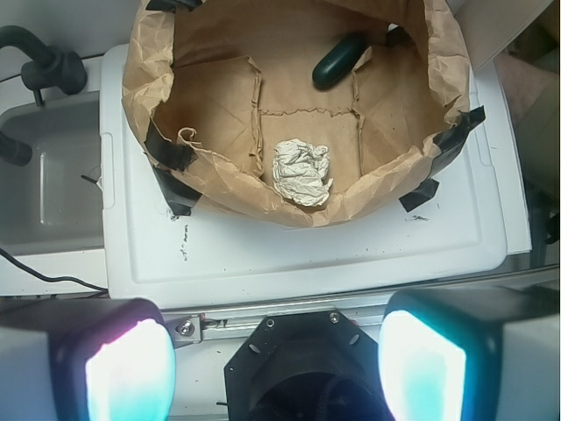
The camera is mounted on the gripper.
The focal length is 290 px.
Prompt: What depth does the camera see point (167, 35) at? Answer in millimetres.
Response: 202 millimeters

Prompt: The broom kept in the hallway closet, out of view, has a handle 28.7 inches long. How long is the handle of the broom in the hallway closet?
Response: The broom's handle is 28.7 inches long.

Prompt: The white paper @ (302, 173) is how far from the camera? Answer in millimetres.
Response: 257 millimeters

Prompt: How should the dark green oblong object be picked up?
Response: Gently, around its middle

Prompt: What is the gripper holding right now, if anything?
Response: Nothing, it's empty

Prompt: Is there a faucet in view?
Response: Yes, there is a dark faucet at the left.

Prompt: Tell me which of the brown paper bag @ (145, 79) and point (219, 125) is more distant from the lens.
Response: point (219, 125)

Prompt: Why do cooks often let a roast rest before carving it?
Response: Resting helps the meat hold on to its juices when it is cut.

